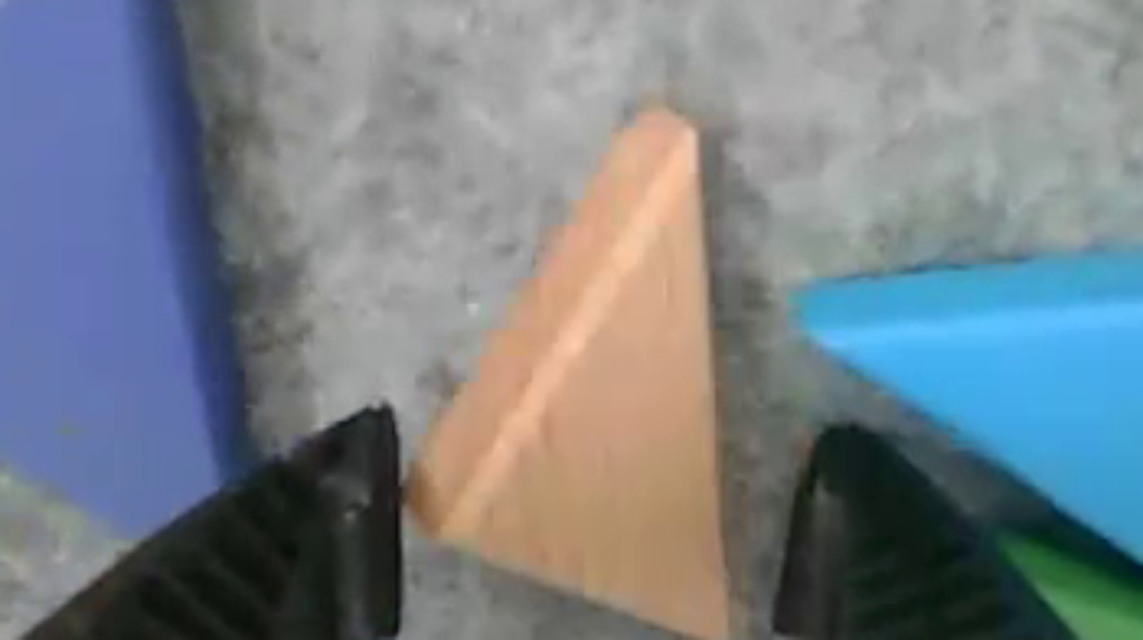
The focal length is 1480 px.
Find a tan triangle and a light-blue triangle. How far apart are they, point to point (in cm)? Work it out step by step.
Tan triangle: pixel (595, 390), depth ~ 10.6 cm
Light-blue triangle: pixel (1108, 396), depth ~ 10.2 cm
Offset in the image plane ~ 3.5 cm
Depth offset = 10.6 - 10.2 = 0.4 cm
Straight-line distance = sqrt(offset in the image plane**2 + depth offset**2) = sqrt(3.5**2 + 0.4**2) = 3.5 cm
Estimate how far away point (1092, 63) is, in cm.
9.9
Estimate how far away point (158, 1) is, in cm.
10.2
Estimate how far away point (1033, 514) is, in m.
0.117
